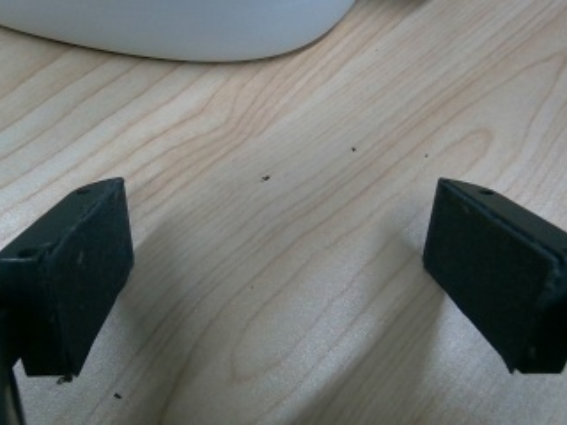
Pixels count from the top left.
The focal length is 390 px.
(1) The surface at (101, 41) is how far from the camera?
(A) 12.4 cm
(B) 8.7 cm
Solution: A
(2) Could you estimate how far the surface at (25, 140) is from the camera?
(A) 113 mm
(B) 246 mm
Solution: A
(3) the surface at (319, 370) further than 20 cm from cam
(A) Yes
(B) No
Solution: B
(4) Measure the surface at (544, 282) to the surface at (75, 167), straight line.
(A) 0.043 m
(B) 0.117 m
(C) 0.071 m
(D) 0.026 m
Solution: B
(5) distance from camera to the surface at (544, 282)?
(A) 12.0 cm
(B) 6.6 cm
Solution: B
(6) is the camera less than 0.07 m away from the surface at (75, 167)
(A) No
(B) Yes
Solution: A
